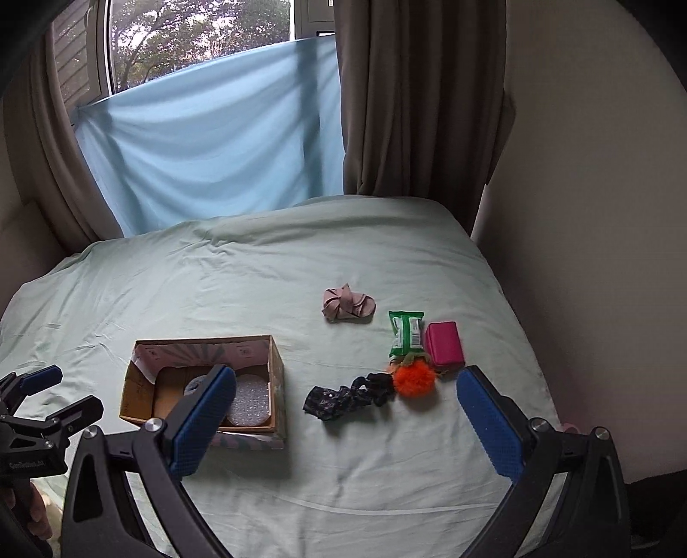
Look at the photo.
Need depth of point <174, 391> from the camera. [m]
0.445 metres or so.

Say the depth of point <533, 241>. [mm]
Roughly 642 millimetres from the viewpoint.

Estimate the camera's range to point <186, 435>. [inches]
Depth: 2.6 inches.

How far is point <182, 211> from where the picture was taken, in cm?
Point <182, 211> sits about 101.9 centimetres away.

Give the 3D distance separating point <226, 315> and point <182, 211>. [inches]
About 30.3 inches.

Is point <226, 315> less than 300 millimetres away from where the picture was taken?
No.

